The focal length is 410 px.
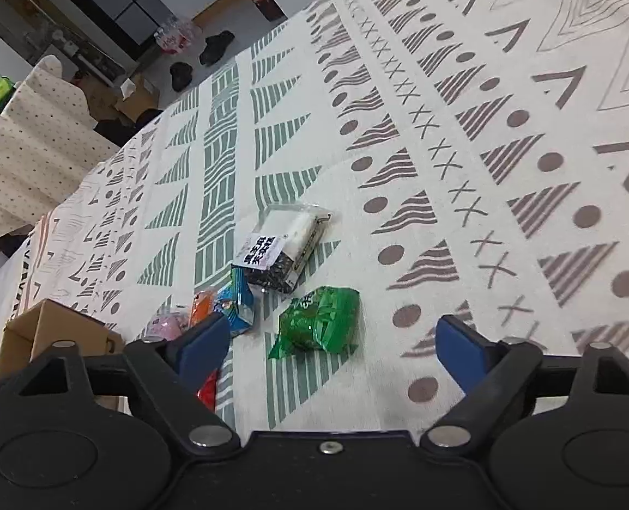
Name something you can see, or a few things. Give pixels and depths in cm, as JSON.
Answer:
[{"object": "dotted-cloth table", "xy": [24, 151], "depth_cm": 82.0}, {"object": "green packet", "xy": [320, 322], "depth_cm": 23.5}, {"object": "black-and-white packet", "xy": [280, 245], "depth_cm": 28.6}]

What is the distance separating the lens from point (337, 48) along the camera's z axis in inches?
16.79

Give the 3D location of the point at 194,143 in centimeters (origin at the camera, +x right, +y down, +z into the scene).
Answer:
(-16.3, -14.9, 52.1)

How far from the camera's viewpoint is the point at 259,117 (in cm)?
45.3

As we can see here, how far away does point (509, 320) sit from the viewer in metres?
0.196

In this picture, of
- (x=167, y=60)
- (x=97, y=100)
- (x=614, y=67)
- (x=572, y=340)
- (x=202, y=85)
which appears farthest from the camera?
(x=167, y=60)

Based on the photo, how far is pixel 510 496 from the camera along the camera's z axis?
4.2cm

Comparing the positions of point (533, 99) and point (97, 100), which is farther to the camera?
point (97, 100)

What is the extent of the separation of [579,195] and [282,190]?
0.247 meters

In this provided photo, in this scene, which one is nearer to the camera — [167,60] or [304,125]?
[304,125]

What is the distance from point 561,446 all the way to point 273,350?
0.216 metres

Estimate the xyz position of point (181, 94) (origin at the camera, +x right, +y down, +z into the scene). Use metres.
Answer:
(-0.691, -0.812, 1.895)

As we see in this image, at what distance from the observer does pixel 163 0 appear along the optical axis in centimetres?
220.1

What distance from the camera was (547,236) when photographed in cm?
20.3

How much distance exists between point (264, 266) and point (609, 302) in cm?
21.6

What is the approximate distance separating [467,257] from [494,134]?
3.76 inches

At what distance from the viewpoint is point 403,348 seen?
0.746ft

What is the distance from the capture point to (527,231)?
0.696 feet
